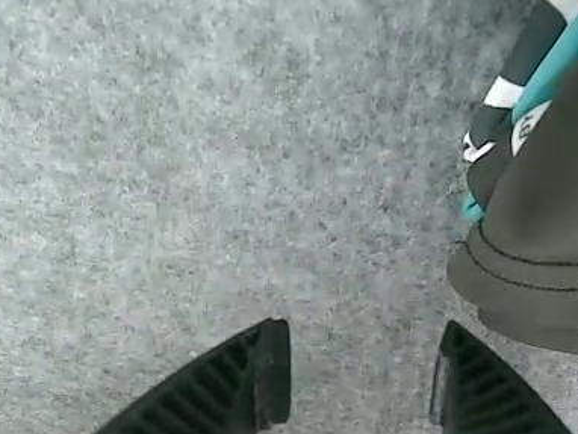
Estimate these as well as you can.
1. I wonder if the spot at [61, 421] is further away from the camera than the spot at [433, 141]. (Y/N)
Y
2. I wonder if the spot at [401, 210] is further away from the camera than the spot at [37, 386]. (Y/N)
N
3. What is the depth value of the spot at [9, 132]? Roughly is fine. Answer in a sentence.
By my estimate, the spot at [9, 132] is 20 centimeters from the camera.
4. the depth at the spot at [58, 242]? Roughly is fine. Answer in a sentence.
From the lens, the spot at [58, 242] is about 22 centimeters away.
